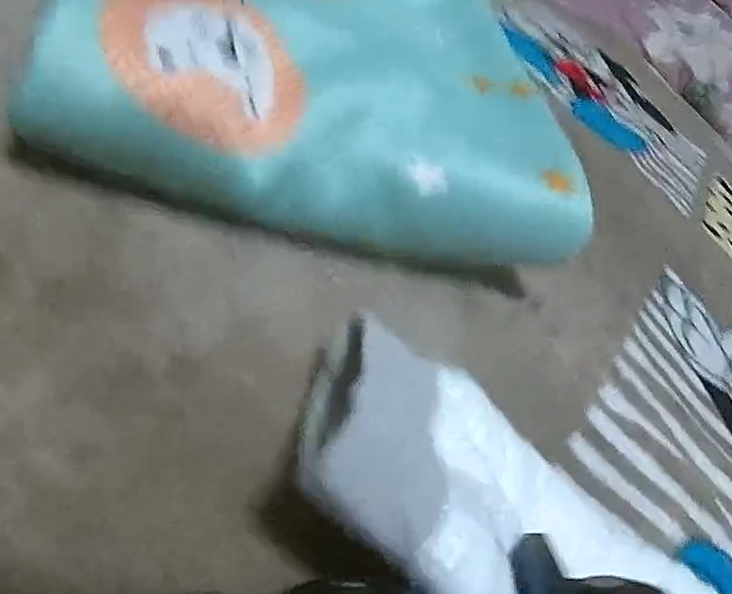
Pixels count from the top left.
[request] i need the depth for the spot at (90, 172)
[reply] approximately 19.5 centimetres
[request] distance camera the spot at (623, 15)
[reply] approximately 114.3 centimetres
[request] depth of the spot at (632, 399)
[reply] approximately 27.4 centimetres
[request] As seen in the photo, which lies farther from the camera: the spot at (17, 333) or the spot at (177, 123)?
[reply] the spot at (177, 123)
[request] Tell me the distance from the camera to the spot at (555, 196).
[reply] approximately 24.9 centimetres
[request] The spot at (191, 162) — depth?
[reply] approximately 19.3 centimetres
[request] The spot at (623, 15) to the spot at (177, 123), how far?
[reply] approximately 117.8 centimetres
